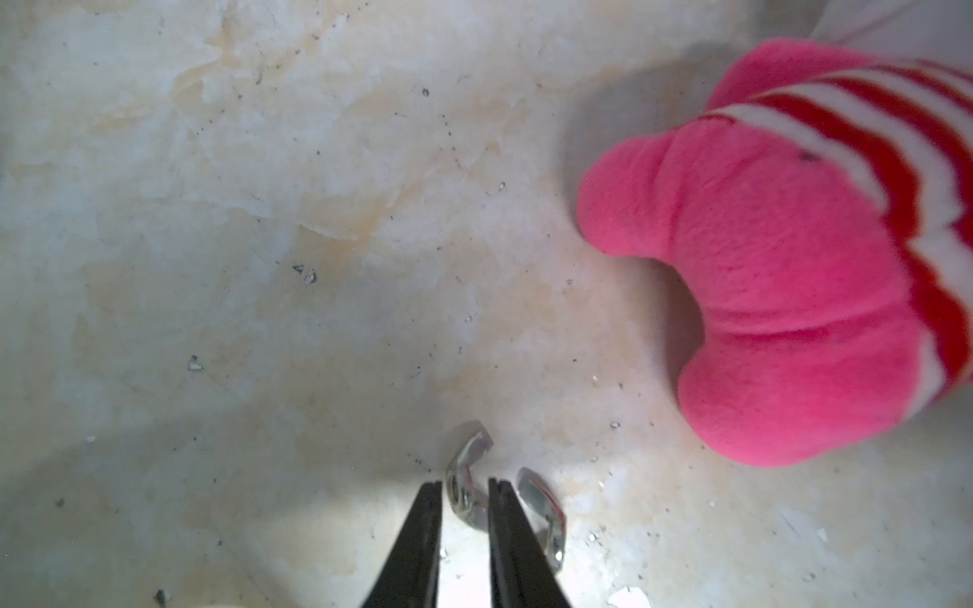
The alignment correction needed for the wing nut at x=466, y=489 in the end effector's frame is 0.003 m left and 0.025 m down.
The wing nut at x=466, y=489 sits 0.032 m from the gripper's fingertips.
